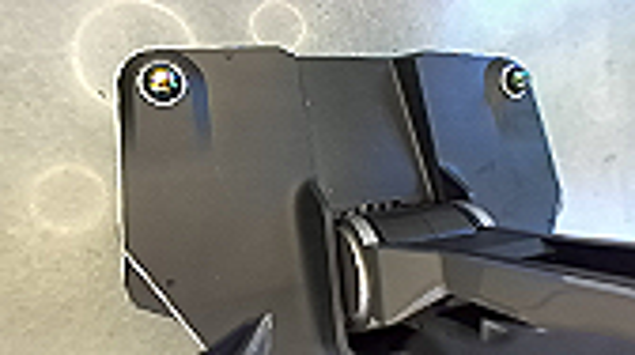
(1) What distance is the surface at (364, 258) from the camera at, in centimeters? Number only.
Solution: 35.6
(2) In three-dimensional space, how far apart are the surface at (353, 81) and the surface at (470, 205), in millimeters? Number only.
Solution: 263
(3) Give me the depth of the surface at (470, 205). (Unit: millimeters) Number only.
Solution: 427
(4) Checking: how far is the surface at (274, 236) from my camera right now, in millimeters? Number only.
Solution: 414
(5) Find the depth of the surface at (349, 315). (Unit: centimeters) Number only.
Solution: 37.8
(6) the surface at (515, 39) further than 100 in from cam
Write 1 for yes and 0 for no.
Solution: 0
